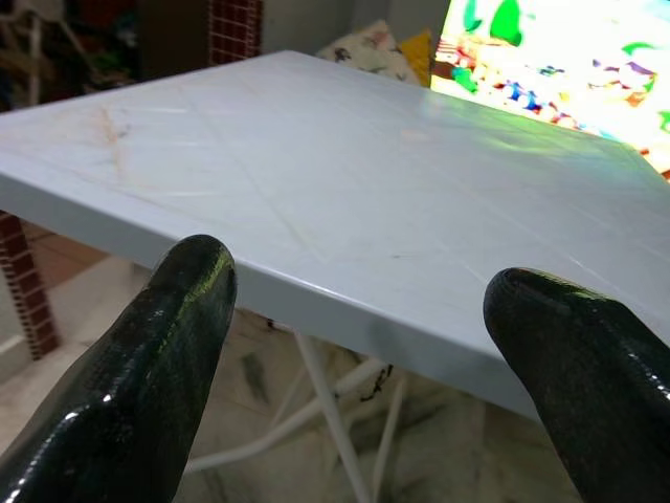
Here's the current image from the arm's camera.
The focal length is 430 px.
> I wonder if the point at (407, 358) is further away from the camera than the point at (634, 227). Yes or no?
No.
> depth from camera for the point at (537, 134)
About 34.4in.
> Pick the nearer of the point at (119, 170) and the point at (394, 355).
The point at (394, 355).
> Let me check the distance from the point at (16, 370) to the point at (537, 134).
About 50.4in.
